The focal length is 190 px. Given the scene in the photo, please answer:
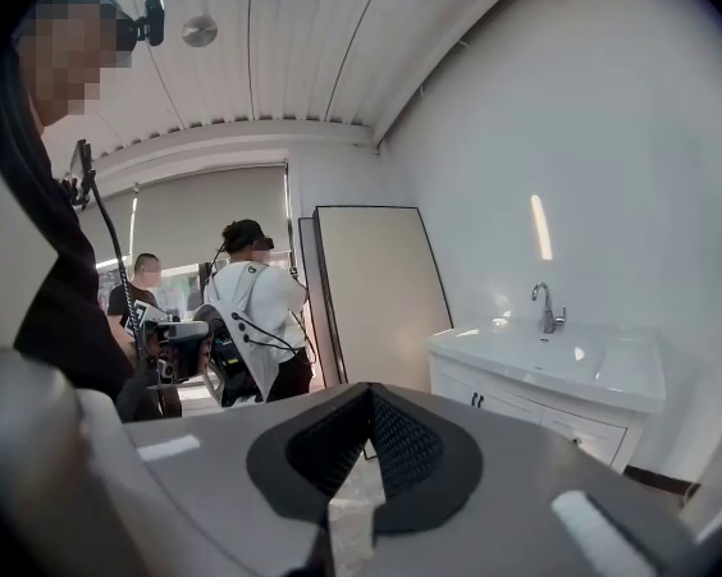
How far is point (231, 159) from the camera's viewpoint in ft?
5.28

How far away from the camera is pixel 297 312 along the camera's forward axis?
108.9 cm

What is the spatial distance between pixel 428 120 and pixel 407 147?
35.2 cm

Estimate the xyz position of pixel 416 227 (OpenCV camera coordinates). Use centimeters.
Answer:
(48.4, -54.1, 161.2)

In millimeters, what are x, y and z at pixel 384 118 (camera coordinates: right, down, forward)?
(221, -1764, 1617)

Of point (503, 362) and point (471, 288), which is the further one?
point (471, 288)

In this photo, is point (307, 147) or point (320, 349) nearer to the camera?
point (320, 349)

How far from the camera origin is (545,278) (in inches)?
29.98

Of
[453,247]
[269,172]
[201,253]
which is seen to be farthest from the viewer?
[269,172]

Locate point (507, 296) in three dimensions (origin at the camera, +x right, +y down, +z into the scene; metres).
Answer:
(0.887, 0.046, 0.996)

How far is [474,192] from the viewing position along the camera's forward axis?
1.10 metres

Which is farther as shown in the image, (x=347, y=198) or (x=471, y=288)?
(x=347, y=198)

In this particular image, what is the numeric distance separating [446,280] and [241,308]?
143.5 cm

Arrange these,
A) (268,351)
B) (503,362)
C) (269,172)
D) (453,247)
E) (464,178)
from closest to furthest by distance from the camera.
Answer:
(503,362) < (268,351) < (464,178) < (453,247) < (269,172)

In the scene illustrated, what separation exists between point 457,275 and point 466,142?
0.97 m

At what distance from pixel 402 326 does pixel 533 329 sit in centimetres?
83.2

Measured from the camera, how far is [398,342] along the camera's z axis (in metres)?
1.31

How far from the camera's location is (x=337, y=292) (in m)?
1.29

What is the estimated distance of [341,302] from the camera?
1.28 m

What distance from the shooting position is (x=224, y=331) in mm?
755

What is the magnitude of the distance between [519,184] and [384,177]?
5.113 feet

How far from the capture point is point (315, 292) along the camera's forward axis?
158.9 centimetres

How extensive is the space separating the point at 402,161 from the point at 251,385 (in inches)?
86.44
